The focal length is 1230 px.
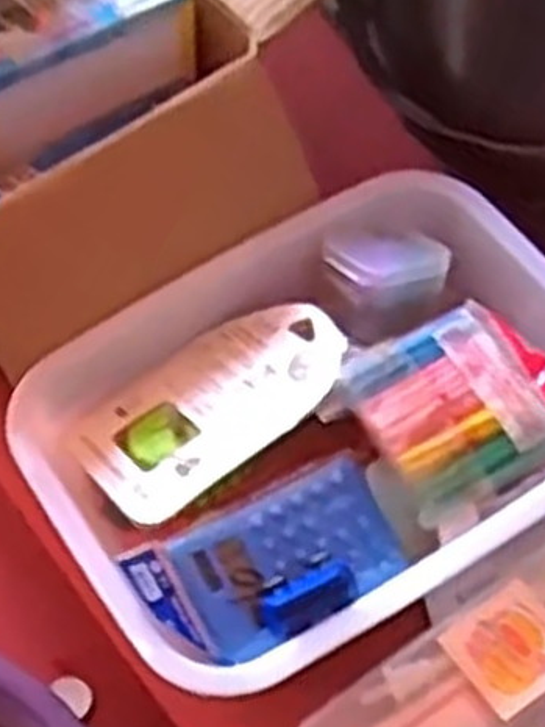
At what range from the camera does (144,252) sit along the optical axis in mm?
743

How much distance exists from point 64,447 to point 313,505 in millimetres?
144

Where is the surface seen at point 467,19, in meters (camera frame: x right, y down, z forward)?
(0.097, -0.169, 0.650)

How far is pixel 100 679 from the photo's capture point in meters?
0.776

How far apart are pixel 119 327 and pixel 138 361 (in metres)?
0.022

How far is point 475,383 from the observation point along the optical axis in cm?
61.9

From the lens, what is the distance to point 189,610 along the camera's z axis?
22.66 inches

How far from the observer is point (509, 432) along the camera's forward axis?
0.610m

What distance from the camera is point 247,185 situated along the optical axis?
75.9 centimetres

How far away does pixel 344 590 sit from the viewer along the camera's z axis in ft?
1.857

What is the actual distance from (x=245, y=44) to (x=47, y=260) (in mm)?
159

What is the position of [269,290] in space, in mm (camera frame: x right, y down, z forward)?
(-2, -40, 696)

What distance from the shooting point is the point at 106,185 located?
2.260 feet

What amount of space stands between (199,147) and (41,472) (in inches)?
8.70

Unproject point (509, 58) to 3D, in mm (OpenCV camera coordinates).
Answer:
(117, -149, 646)

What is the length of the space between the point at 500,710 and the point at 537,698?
1.9 cm

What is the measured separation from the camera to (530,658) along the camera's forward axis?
57.3 cm
